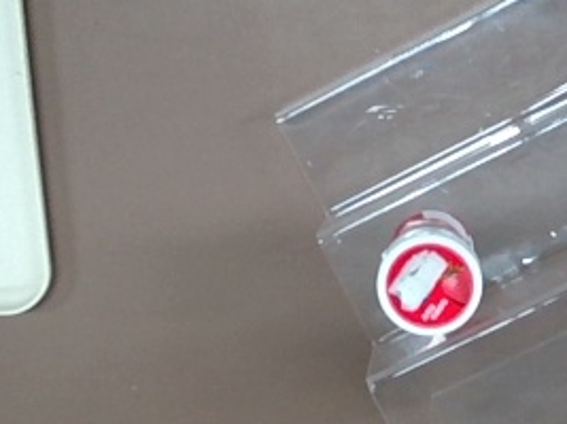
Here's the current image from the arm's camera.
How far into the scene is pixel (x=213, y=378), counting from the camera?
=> about 624 millimeters
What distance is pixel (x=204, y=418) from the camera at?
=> about 631 millimeters
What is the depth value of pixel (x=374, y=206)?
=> about 568 millimeters
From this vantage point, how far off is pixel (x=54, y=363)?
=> about 644 millimeters
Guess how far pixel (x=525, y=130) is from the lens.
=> about 544 millimeters
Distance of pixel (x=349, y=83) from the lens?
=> about 564 millimeters
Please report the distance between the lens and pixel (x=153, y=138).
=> about 600 millimeters
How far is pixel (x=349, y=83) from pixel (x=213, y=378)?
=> about 233 millimeters
